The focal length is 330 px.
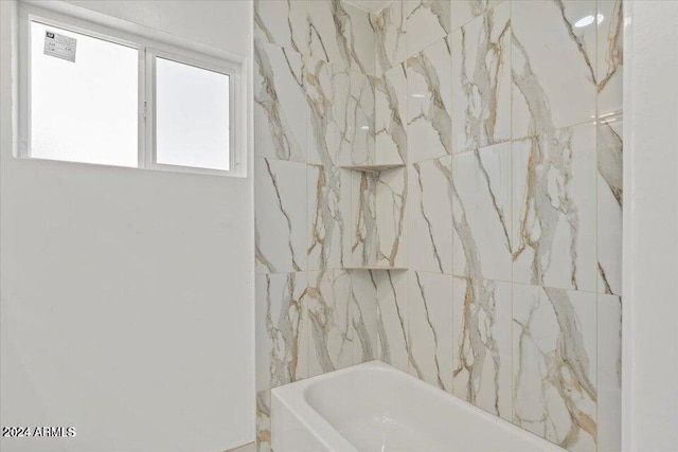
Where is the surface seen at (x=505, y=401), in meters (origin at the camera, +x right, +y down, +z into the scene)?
(0.71, 0.74, 1.41)

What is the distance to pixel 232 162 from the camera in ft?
5.62

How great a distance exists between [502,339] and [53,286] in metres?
1.79

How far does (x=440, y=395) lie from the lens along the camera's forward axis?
164cm

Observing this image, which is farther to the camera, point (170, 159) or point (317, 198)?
point (317, 198)

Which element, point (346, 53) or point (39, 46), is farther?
point (346, 53)

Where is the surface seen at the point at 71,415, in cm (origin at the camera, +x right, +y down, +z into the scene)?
(-101, 71, 125)

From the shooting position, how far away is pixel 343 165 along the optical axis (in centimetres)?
198

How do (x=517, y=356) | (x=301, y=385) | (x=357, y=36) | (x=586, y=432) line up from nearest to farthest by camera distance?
(x=586, y=432) → (x=517, y=356) → (x=301, y=385) → (x=357, y=36)

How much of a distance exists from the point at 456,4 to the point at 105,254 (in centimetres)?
193

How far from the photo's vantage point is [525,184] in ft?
4.40

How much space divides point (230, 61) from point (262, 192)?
0.68 meters

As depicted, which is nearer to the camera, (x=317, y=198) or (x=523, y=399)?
(x=523, y=399)

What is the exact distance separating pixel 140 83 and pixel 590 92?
5.89 ft

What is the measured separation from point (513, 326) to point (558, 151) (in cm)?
72

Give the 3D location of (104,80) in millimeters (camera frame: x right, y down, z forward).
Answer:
(-1007, -623, 1431)

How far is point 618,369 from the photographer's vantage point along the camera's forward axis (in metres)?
1.09

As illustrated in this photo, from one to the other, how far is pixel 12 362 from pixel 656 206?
1.92 metres

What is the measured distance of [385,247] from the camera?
6.75ft

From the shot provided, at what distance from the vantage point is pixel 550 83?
1.26 m

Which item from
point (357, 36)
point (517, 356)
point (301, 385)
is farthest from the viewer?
point (357, 36)

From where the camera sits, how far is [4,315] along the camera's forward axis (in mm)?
1159

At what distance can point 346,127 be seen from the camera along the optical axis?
6.60ft
